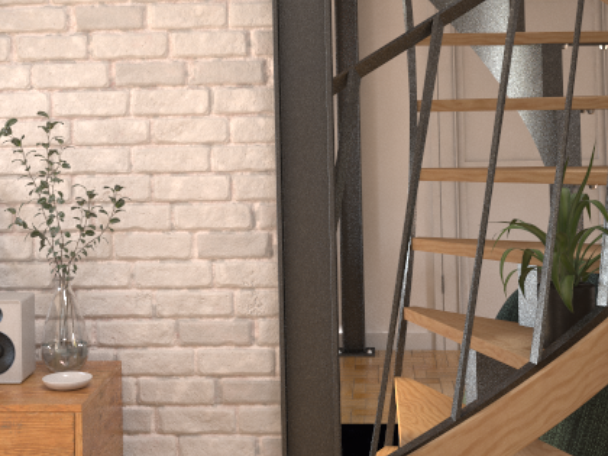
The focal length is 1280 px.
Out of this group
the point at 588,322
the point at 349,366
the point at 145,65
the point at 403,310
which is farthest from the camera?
the point at 349,366

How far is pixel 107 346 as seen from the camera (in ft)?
10.7

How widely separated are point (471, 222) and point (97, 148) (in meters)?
4.94

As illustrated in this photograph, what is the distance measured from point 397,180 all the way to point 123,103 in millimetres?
4826

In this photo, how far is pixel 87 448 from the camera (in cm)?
286

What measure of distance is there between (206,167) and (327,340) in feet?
1.69

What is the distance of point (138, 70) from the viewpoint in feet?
10.4

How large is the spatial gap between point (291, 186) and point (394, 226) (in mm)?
4825

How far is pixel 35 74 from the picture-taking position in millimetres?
3182

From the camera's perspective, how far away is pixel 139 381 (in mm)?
3254

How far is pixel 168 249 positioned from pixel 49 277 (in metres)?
0.31

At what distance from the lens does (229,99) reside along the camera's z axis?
3.16 meters

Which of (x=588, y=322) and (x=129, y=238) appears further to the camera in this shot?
(x=588, y=322)

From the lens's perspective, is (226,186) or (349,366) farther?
(349,366)

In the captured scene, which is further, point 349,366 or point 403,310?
point 349,366

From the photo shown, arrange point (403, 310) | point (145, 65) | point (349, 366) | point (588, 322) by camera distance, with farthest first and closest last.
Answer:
point (349, 366)
point (403, 310)
point (588, 322)
point (145, 65)

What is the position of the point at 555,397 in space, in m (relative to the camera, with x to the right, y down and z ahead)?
(0.64, 0.42, 3.39)

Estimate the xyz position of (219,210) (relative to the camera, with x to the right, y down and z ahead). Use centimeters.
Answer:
(-21, -4, 319)

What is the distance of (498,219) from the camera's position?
7877 mm

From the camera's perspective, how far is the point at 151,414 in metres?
3.26

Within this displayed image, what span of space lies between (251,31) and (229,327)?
0.73 meters

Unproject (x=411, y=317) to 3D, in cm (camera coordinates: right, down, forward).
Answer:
(35, 29, 429)

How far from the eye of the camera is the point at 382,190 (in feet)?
25.9
